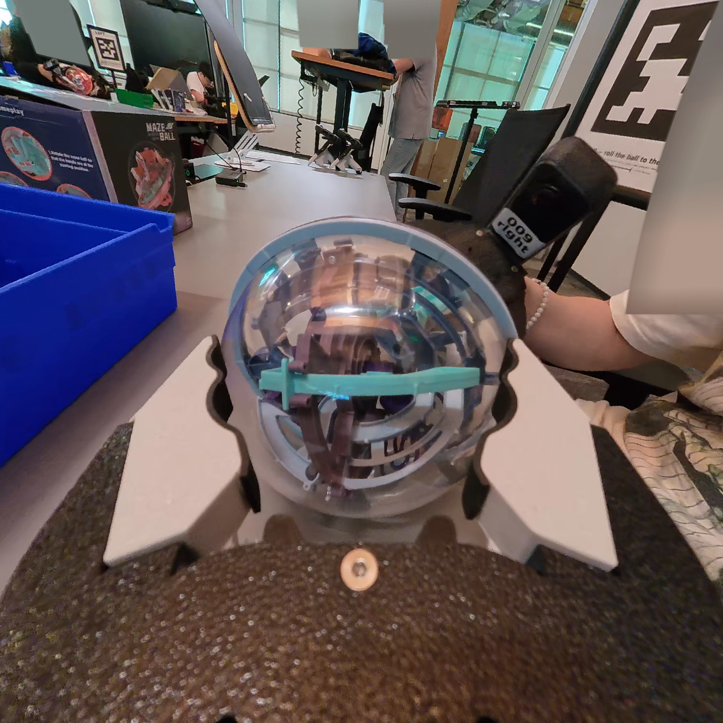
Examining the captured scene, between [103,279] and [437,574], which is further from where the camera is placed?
[103,279]

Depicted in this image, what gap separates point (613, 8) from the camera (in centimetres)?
262.9

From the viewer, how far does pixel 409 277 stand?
12.7cm

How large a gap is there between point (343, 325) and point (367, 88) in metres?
3.569

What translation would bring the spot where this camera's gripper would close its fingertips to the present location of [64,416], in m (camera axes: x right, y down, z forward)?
(-0.220, 0.055, 0.072)

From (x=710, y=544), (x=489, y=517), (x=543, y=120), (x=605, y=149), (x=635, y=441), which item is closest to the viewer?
(x=489, y=517)

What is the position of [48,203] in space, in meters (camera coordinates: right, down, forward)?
(-0.308, -0.155, 0.298)

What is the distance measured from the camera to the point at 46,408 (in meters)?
0.212

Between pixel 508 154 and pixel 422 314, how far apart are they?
1302 millimetres

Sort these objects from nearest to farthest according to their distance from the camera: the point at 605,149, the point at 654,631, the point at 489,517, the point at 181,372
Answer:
the point at 654,631 → the point at 489,517 → the point at 181,372 → the point at 605,149

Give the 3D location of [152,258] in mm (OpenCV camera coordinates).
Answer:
(-197, -97, 286)

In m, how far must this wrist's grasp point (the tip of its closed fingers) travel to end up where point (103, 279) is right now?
0.219

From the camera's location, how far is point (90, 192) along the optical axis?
0.389 metres

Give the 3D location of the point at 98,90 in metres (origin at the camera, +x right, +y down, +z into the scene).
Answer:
(-2.355, -2.426, 2.712)

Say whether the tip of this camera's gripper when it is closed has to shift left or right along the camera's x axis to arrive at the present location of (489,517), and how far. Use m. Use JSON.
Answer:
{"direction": "right", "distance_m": 0.029}

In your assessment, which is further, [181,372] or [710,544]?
[710,544]

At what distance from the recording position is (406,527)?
20.2 cm

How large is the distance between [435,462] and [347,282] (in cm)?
8.9

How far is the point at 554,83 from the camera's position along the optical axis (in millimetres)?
3060

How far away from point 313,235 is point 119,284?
8.57 inches

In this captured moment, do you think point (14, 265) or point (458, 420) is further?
point (14, 265)

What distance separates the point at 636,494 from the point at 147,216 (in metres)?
0.398

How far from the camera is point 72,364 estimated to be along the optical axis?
22.3 cm

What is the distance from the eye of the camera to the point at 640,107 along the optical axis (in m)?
0.496

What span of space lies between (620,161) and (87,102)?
809 mm

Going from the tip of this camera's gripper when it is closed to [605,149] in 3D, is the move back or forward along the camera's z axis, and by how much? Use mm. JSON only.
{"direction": "forward", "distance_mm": 394}

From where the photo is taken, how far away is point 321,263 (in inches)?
5.09
